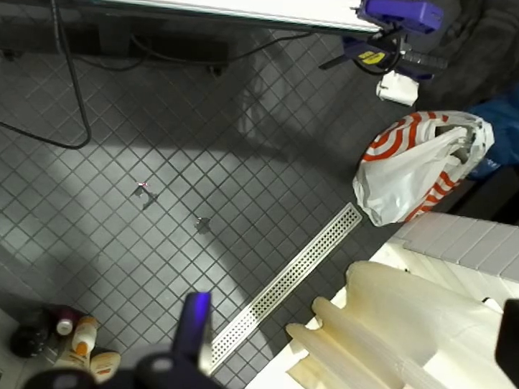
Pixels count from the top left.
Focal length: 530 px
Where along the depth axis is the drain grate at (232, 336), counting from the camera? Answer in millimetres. 1573 mm
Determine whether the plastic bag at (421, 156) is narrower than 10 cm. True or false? false
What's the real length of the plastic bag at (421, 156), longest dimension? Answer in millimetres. 375 mm
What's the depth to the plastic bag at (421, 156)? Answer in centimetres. 138.9 cm
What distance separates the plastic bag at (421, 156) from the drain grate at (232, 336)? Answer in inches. 28.9 in
